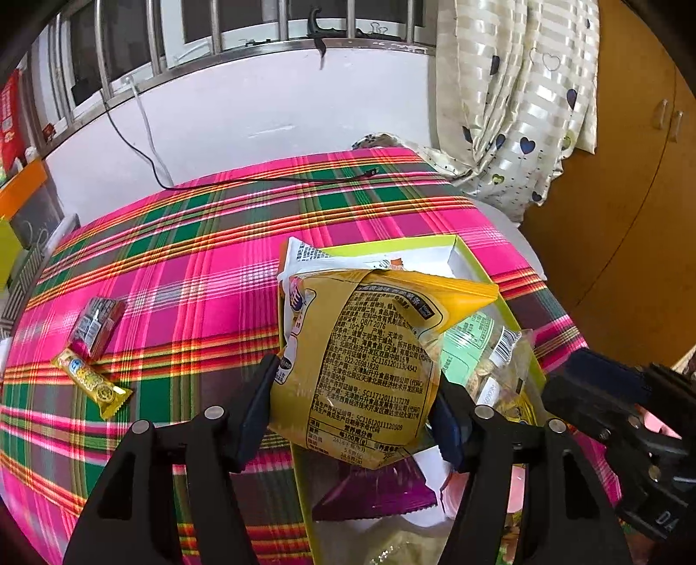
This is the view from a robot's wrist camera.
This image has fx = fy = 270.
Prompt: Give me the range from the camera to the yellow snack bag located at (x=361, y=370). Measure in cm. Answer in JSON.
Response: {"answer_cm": 8.3}

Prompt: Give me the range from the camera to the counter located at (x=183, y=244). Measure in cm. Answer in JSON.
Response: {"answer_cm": 26.7}

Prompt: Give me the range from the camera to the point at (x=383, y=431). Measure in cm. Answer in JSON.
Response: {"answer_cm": 7.6}

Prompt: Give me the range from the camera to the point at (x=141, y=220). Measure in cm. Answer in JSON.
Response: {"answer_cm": 31.1}

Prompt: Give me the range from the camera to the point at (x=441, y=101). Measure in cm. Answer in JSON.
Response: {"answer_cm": 46.5}

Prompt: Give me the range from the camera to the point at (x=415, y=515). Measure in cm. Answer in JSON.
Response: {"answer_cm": 10.9}

